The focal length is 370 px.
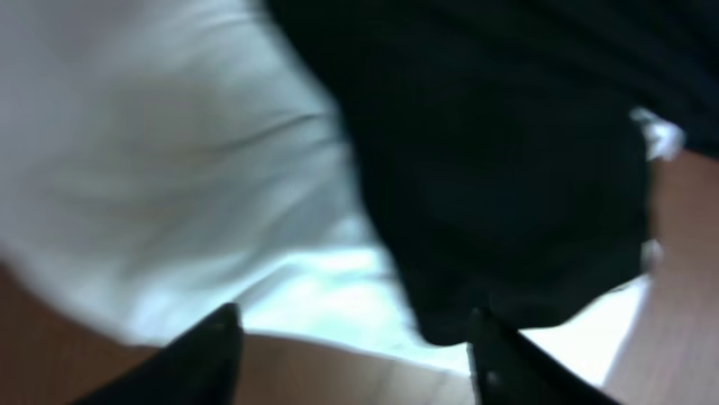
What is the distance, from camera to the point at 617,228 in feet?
0.54

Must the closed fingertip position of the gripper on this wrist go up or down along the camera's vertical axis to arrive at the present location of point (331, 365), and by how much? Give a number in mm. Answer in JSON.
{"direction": "down", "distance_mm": 38}

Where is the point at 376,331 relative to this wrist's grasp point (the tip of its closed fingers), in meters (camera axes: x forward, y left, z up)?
(0.067, -0.009, -0.023)

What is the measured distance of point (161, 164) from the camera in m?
0.15

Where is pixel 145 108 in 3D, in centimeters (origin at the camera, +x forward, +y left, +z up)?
(14.2, 8.3, 3.6)

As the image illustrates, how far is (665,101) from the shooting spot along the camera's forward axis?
0.533 feet

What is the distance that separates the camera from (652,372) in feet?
0.56

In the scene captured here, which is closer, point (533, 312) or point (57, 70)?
point (57, 70)

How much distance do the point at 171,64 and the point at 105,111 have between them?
0.108 ft

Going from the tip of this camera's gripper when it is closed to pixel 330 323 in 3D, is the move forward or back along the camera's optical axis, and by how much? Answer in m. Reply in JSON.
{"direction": "forward", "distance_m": 0.065}

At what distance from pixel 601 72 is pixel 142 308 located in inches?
8.86

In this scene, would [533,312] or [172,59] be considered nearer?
[172,59]

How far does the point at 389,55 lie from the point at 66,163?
5.44 inches

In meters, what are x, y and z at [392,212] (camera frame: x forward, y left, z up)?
(0.157, -0.016, -0.005)

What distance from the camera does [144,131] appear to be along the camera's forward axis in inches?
5.65

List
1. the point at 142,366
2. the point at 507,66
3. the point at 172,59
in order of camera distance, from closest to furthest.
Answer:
the point at 142,366, the point at 172,59, the point at 507,66

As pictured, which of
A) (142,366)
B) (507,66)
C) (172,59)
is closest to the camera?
(142,366)

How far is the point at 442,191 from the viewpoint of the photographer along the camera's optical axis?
159 mm

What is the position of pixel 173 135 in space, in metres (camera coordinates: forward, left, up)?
(0.144, 0.073, 0.026)

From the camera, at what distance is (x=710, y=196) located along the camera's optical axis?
168mm

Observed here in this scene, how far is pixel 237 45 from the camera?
0.461 ft

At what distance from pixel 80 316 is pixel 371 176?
13.7cm

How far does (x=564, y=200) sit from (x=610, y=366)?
0.08 m

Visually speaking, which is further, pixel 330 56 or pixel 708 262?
pixel 708 262

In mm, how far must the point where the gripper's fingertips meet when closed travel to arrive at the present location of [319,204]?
68

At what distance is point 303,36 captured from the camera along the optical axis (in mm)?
148

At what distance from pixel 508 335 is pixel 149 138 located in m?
0.14
